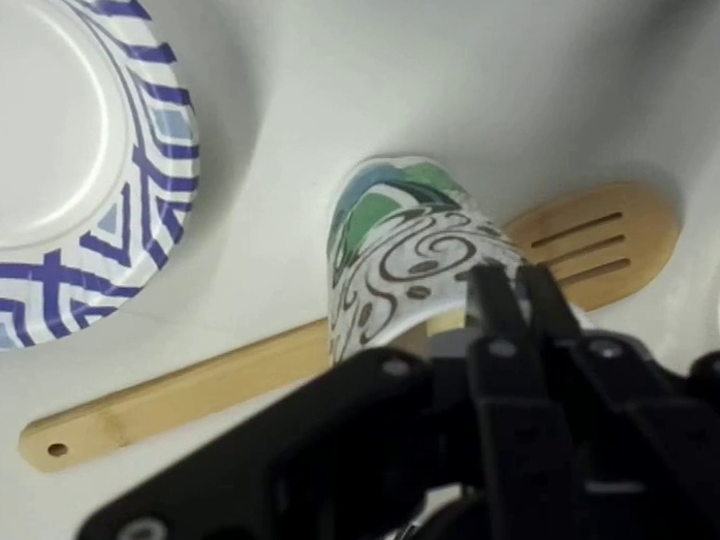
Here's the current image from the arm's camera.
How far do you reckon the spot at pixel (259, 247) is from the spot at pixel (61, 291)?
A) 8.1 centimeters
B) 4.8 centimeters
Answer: A) 8.1 centimeters
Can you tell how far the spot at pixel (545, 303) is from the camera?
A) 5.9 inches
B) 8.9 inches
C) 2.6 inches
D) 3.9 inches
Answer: A) 5.9 inches
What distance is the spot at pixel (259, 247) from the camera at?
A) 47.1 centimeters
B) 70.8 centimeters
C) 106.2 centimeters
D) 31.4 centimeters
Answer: D) 31.4 centimeters
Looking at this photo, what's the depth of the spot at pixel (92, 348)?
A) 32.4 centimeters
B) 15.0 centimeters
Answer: A) 32.4 centimeters
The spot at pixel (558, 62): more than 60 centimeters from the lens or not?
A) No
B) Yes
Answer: A) No
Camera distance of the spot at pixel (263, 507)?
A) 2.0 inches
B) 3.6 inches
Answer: B) 3.6 inches
